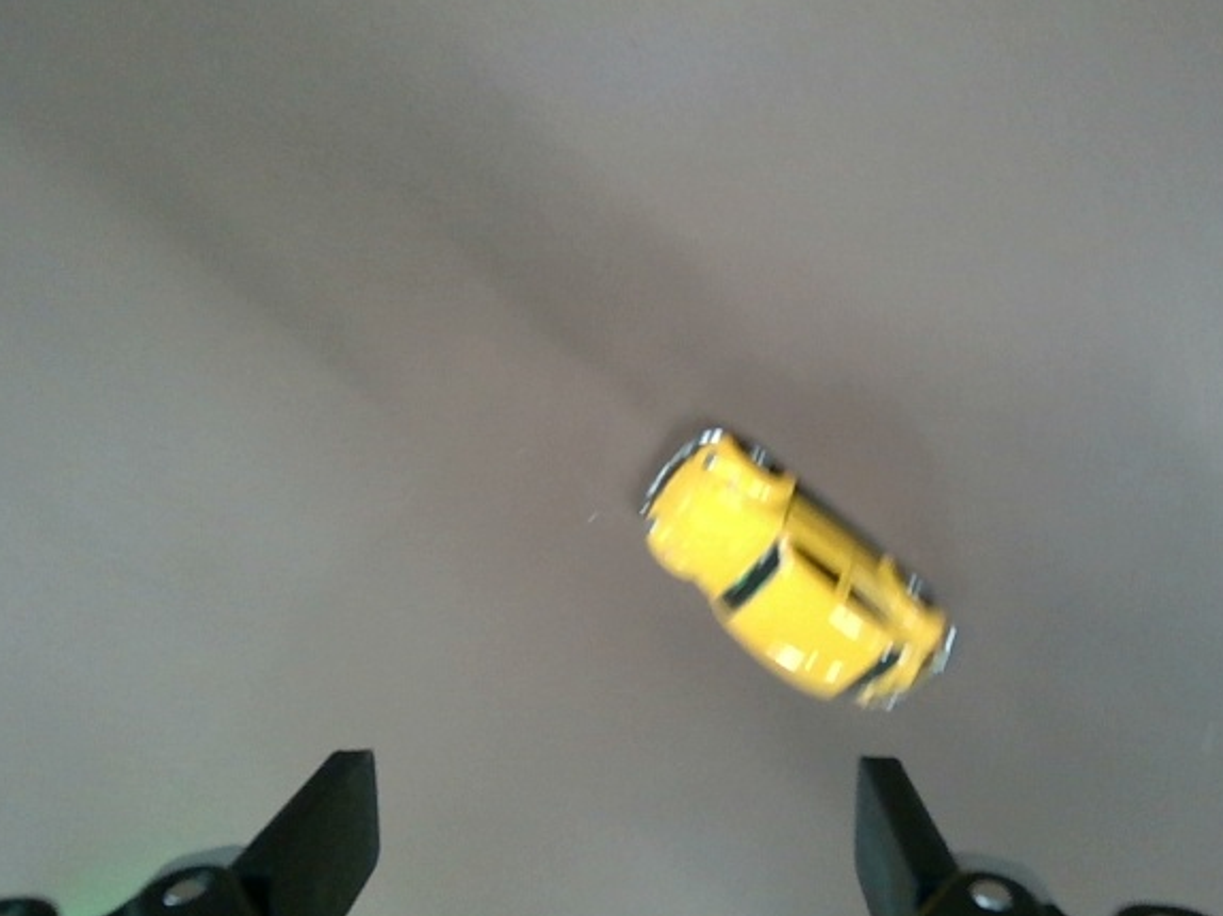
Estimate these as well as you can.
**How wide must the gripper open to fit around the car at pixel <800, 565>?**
Best guess: 53 millimeters.

